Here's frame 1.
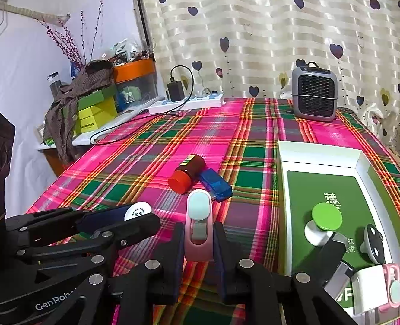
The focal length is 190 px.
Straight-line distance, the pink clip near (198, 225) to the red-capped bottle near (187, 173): 130 mm.
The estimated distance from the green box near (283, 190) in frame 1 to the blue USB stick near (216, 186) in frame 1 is 85 mm.
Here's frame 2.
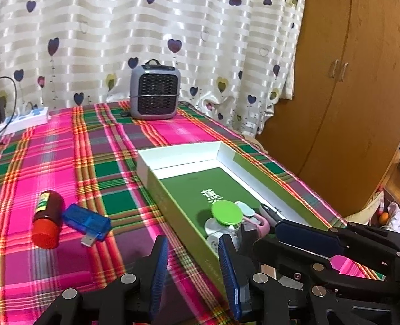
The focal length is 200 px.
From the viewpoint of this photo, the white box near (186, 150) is 295 mm away.
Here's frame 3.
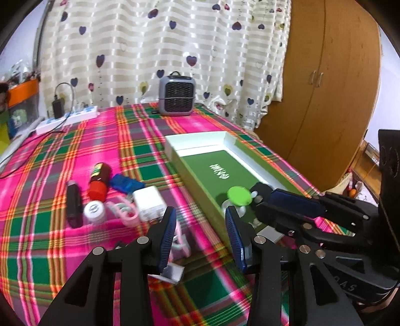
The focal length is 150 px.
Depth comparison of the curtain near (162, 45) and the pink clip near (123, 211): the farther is the curtain.
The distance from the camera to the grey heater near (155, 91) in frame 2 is 424 mm.
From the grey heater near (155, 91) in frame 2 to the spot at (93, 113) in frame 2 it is 182 mm.
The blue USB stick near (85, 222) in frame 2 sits 163 mm from the camera.
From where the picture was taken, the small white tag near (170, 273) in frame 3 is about 123 mm away.
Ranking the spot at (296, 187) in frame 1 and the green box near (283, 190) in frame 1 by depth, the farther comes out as the spot at (296, 187) in frame 1.
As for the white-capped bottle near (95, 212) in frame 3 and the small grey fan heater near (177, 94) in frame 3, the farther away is the small grey fan heater.
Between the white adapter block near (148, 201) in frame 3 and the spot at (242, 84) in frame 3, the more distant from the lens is the spot at (242, 84) in frame 3.
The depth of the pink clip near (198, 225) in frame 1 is 114 mm.
